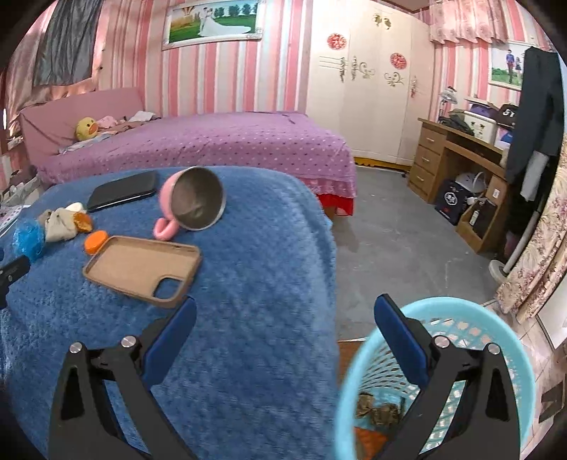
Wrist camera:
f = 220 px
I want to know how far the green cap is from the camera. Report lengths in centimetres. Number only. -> Not in the image.
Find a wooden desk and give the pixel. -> (457,170)
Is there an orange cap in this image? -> Yes.
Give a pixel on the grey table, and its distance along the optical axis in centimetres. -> No grey table in view.
